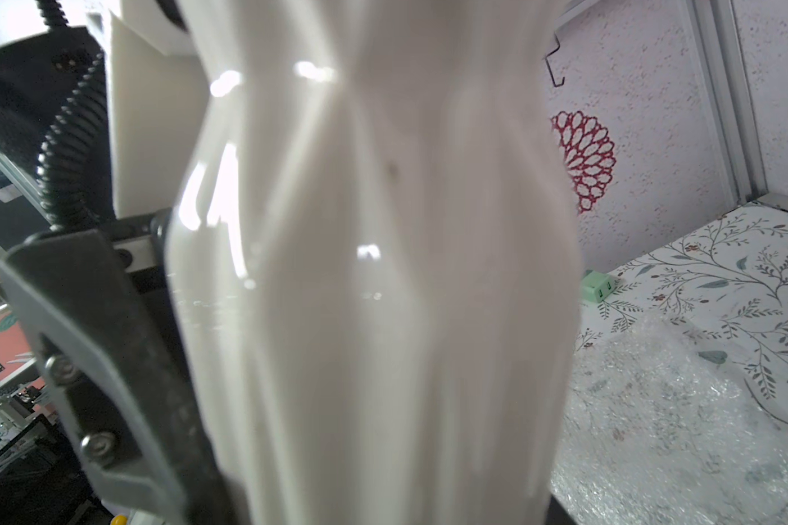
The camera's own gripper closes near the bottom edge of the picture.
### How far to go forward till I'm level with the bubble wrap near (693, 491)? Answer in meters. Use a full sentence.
The bubble wrap near (693, 491) lies ahead of the gripper tips, along the gripper axis, by 0.158 m.

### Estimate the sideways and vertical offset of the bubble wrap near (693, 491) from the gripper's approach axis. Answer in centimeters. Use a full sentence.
To center the bubble wrap near (693, 491) on the tool axis, the gripper moves 26.8 cm to the right and 21.7 cm down.

